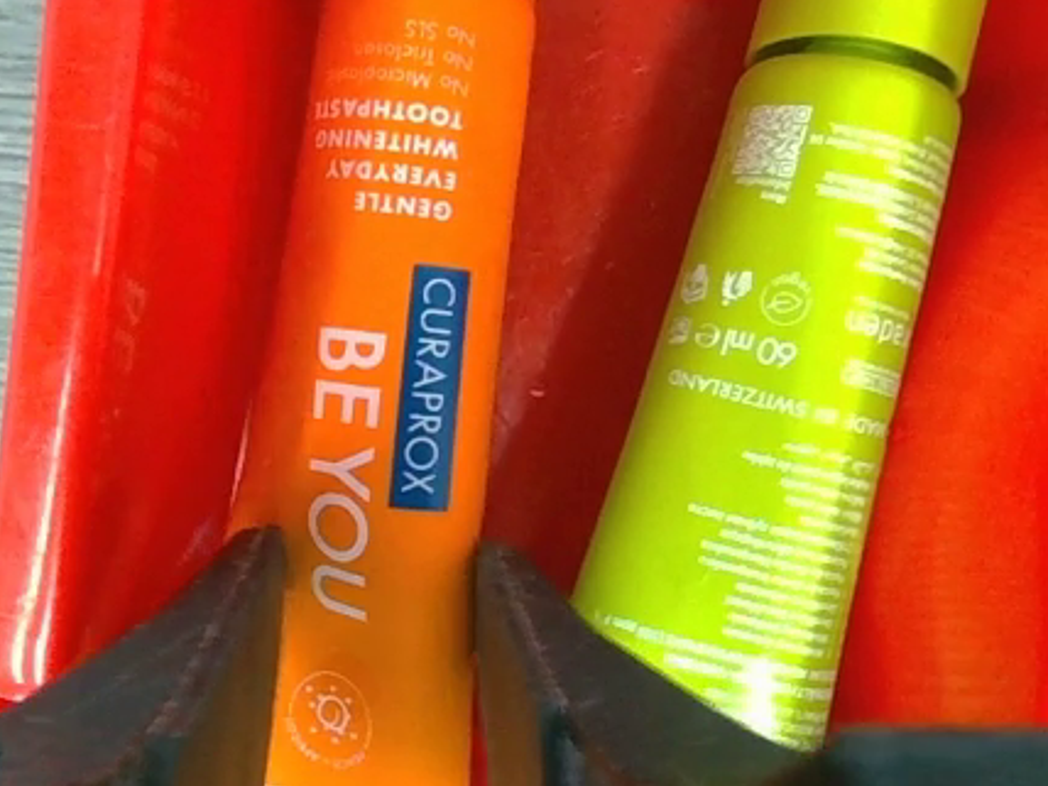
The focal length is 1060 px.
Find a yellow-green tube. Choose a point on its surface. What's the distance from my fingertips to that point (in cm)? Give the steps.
Where the fingertips would meet: at (373, 562), depth ~ 14.9 cm
Yellow-green tube: at (716, 574), depth ~ 14.3 cm
Ahead = object depth - fingertip depth = 14.3 - 14.9 = -0.6 cm
Right of the fingertips ~ 4.6 cm
Down from the fingertips ~ 0.1 cm
Straight-line distance = sqrt(ahead**2 + right**2 + down**2) = sqrt((-0.6)**2 + 4.6**2 + 0.1**2) = 4.6 cm
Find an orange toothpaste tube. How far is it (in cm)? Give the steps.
Position in the image: (370, 412)
Opposite edges: (268, 363), (492, 383)
Apparent size = sqrt((492 - 268)**2 + (383 - 363)**2) = 225 px
True size ~ 2.9 cm
Distance = focal length * true size / apparent size = 1060 * 2.9 / 225 = 13.7 cm
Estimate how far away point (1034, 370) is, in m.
0.12
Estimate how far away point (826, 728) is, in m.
0.15
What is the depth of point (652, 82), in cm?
16.6
